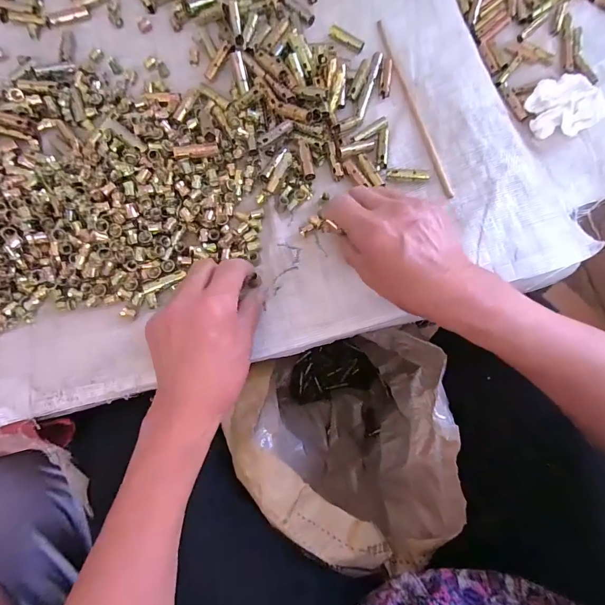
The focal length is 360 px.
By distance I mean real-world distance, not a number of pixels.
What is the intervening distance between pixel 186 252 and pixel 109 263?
0.07 meters

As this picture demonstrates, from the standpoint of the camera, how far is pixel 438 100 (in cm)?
36.5

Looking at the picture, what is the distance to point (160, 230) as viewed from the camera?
0.33 m

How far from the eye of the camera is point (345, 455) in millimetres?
549

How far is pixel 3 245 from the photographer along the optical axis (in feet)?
1.04

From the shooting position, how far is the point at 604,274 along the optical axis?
0.95 meters

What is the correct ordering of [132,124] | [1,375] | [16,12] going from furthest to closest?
[16,12] > [132,124] > [1,375]

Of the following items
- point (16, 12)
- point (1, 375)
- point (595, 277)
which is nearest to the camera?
point (1, 375)

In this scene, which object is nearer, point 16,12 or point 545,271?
point 545,271

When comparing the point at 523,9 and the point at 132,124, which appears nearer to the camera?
the point at 132,124

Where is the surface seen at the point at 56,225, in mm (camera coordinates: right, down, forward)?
(-224, -70, 328)

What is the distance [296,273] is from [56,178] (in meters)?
0.24

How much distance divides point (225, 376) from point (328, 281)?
0.14m

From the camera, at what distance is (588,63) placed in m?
0.38

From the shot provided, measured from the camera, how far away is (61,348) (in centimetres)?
31.8

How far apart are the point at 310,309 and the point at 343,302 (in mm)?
31

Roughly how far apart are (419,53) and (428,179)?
14.6 centimetres

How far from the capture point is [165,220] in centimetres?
33.2

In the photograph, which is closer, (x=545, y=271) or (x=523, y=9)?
(x=545, y=271)

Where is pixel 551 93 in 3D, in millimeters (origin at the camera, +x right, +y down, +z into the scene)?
(251, -211, 363)

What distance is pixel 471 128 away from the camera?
0.36m

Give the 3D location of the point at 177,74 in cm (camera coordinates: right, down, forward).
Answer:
(-13.4, -24.3, 38.4)

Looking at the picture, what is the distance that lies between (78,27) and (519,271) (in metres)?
0.52
